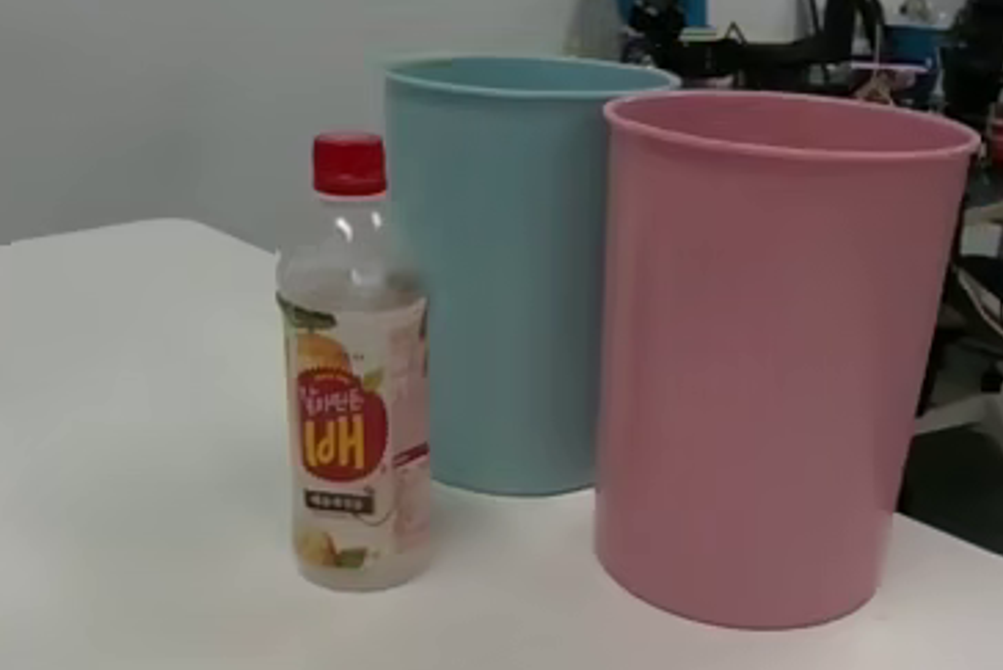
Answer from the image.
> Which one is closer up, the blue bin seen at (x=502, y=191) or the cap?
cap
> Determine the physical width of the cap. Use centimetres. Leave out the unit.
2.9
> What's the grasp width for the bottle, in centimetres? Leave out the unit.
6.1
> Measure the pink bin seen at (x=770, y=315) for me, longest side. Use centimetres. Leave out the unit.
26.8
